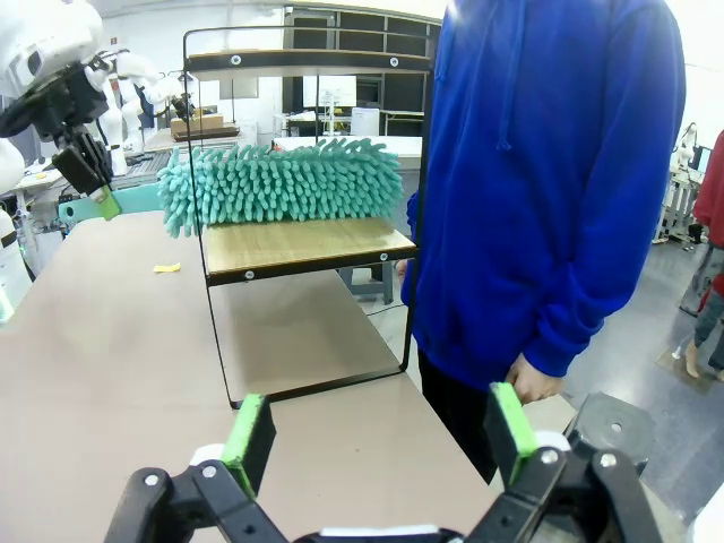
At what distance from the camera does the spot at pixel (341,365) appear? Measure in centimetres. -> roughly 48.7 centimetres
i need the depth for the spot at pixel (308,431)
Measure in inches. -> roughly 15.4 inches
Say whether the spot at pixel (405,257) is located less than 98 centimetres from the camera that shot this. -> yes
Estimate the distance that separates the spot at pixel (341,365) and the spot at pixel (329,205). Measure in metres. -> roughly 0.193 metres
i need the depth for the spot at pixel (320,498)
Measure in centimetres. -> roughly 32.1 centimetres
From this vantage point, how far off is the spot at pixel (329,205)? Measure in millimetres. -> roughly 472 millimetres
